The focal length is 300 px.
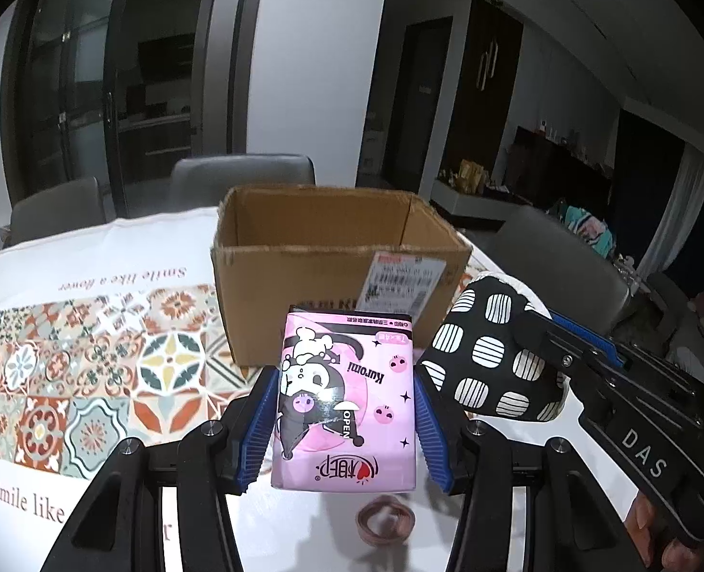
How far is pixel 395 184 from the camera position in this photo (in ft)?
11.07

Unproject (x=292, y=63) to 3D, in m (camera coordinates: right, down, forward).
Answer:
(-0.260, -1.028, 1.052)

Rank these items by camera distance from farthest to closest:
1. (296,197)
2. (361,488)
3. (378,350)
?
(296,197) > (378,350) > (361,488)

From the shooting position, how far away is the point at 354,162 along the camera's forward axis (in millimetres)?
1474

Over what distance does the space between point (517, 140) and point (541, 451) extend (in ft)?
10.18

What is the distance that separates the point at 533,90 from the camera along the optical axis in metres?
2.11

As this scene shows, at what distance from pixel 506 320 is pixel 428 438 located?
84 millimetres

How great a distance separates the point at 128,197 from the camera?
231.7 cm

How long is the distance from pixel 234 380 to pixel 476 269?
471 millimetres

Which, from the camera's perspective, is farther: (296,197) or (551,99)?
(551,99)

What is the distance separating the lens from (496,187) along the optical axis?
2455 mm

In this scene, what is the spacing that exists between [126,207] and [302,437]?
69.74 inches

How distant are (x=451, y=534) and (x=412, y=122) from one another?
133.17 inches

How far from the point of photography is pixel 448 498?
209 mm

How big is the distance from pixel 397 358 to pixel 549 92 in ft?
12.01

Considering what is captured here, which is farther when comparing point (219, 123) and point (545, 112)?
point (545, 112)

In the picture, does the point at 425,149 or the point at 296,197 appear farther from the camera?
the point at 425,149

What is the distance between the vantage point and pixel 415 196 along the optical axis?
1.186ft

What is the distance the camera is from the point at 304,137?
130.5 centimetres

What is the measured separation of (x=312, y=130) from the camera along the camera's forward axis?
51.13 inches

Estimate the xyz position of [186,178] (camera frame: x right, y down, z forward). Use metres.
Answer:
(-0.394, -0.263, 0.594)

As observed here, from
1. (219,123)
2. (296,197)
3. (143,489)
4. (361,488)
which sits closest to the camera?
(143,489)

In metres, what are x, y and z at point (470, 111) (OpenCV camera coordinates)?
(1.067, -1.568, 2.158)
